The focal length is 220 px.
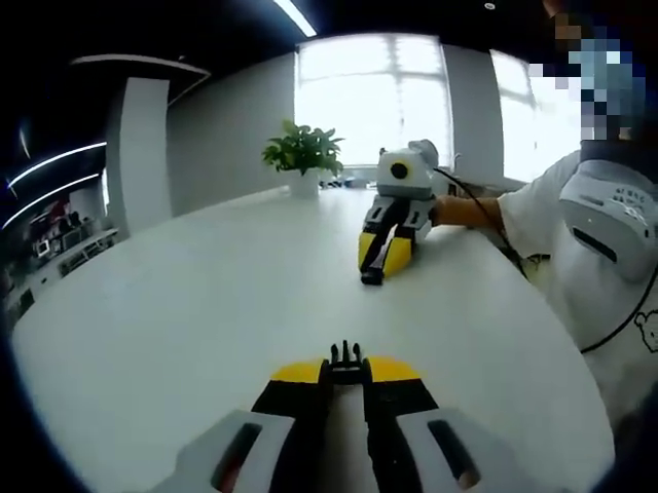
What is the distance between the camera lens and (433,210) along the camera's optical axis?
27.4cm

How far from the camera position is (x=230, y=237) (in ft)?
1.31

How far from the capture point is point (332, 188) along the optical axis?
49.31 inches

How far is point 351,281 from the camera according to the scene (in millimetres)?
229

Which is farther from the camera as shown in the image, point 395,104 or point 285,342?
point 395,104

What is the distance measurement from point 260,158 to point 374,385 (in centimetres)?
282.4

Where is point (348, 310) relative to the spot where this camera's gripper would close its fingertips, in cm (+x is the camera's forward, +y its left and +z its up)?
(6.0, -1.1, 0.6)

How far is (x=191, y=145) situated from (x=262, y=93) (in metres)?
1.37

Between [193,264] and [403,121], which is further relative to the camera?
[403,121]

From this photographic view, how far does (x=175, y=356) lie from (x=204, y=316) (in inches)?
2.19

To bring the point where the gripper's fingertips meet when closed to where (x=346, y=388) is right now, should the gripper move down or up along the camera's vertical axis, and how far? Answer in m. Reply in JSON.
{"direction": "down", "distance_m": 0.027}

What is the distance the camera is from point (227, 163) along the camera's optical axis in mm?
2463

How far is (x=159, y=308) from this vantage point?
17.9 centimetres

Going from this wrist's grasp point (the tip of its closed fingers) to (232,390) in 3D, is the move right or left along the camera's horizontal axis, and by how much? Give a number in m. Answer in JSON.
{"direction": "left", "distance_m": 0.064}

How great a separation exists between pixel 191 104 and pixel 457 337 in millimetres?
3951

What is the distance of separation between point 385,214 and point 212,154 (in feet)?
10.38

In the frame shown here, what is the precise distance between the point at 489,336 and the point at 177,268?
15.84 inches

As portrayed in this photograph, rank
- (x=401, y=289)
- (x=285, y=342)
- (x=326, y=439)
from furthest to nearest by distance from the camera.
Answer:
(x=401, y=289) > (x=285, y=342) > (x=326, y=439)

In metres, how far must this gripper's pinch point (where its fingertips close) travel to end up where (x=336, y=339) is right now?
0.03

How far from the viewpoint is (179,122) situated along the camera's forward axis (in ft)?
7.47

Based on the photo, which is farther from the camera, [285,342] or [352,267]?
[352,267]

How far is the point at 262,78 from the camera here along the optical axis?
6.346 ft

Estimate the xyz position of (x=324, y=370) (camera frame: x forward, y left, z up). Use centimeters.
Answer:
(9.7, 0.7, -5.5)

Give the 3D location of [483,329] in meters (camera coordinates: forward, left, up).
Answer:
(0.145, -0.120, -0.058)

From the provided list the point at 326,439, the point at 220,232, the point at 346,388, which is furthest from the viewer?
the point at 220,232

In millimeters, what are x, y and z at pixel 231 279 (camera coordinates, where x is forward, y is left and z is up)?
(240, 129, -26)

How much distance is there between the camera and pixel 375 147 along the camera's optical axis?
7.163 feet
